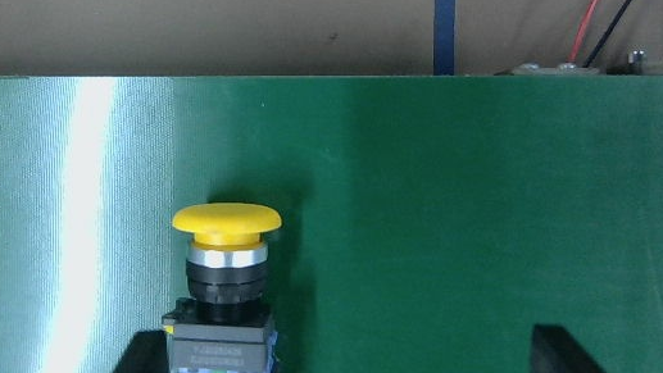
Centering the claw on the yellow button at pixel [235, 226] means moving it 4 cm left and 2 cm up.
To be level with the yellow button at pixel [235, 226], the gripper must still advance 5 cm.
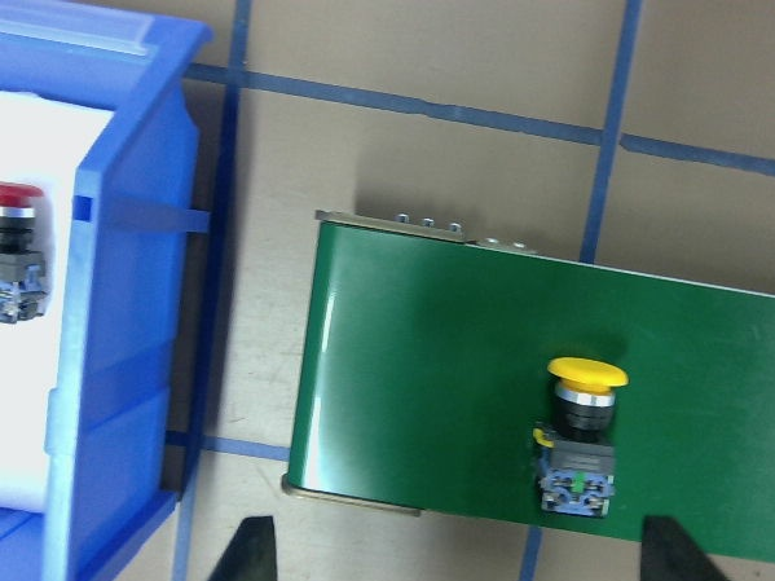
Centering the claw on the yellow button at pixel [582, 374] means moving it 7 cm right and 1 cm up.
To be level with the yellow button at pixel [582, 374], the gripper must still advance 15 cm.
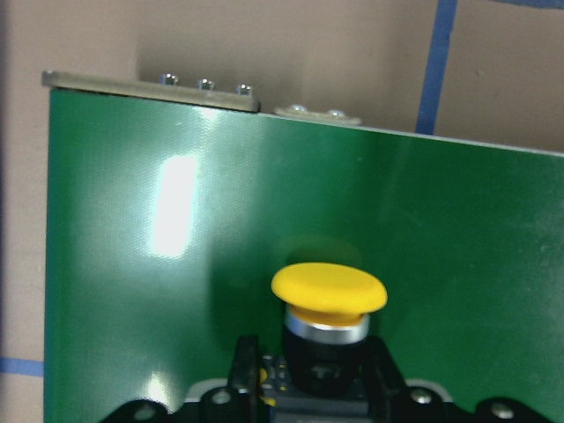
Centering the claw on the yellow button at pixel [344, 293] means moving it 1 cm right and 3 cm up.
